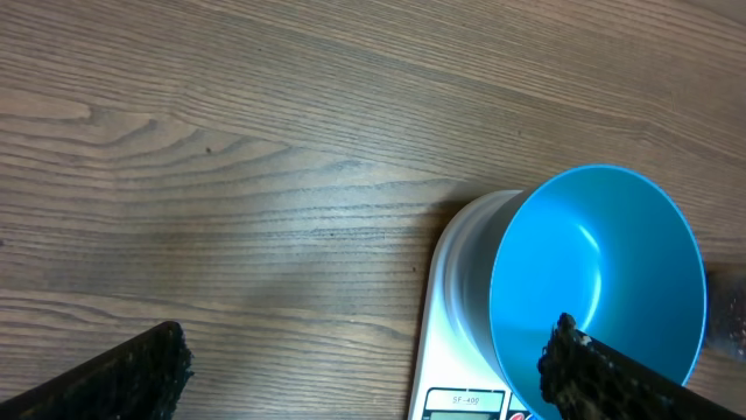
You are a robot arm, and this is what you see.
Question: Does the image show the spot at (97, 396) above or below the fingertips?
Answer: Below

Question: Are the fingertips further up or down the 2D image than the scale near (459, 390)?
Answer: Up

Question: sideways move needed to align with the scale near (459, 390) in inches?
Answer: 2.6 inches right

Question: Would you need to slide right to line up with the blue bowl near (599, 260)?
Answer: Yes

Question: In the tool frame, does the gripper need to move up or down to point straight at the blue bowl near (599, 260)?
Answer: Down

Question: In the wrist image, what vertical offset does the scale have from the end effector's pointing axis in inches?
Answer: 7.0 inches down

